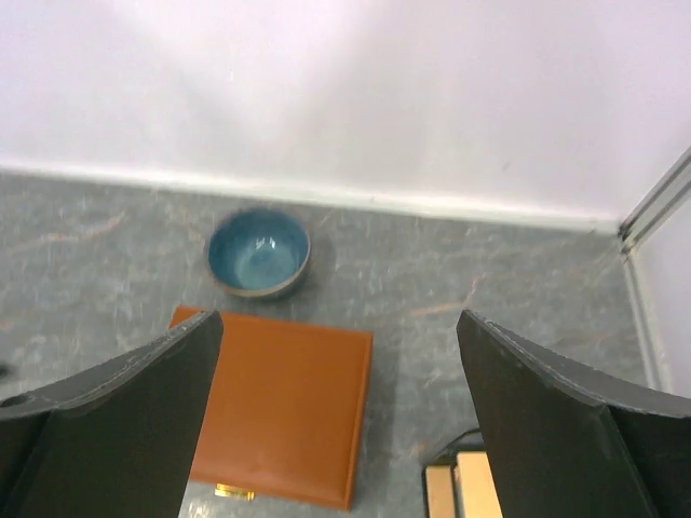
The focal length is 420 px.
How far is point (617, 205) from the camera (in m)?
0.612
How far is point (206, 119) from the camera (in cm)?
59.7
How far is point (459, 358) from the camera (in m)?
0.530
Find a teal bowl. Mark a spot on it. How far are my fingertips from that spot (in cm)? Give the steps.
Where the fingertips would meet: pixel (338, 319), depth ≈ 14.9 cm
Teal bowl: pixel (260, 247), depth ≈ 61.4 cm
Ahead = object depth - fingertip depth = 61.4 - 14.9 = 46.5 cm
Right of the fingertips ≈ -11.8 cm
Down from the fingertips ≈ -3.9 cm
Straight-line distance = √(ahead² + right² + down²) = √(46.5² + (-11.8)² + (-3.9)²) = 48.1 cm
